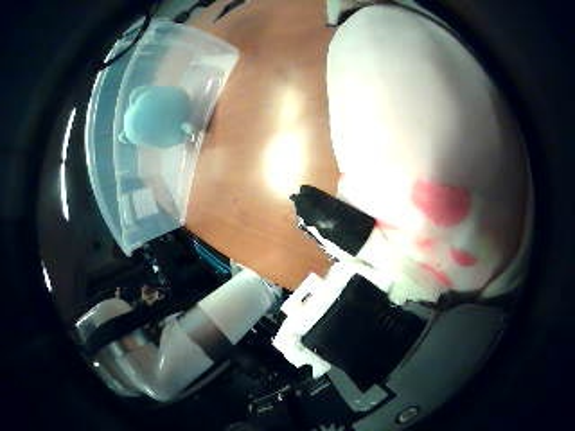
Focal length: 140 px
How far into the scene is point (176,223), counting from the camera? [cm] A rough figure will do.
I'd say 29 cm.
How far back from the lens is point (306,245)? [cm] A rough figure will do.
I'd estimate 14 cm.
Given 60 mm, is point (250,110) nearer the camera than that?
no
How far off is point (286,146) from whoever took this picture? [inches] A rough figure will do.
Maybe 5 in.
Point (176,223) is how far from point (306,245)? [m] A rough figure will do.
It comes to 0.33 m.
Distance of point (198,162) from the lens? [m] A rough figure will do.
About 0.21 m from the camera.
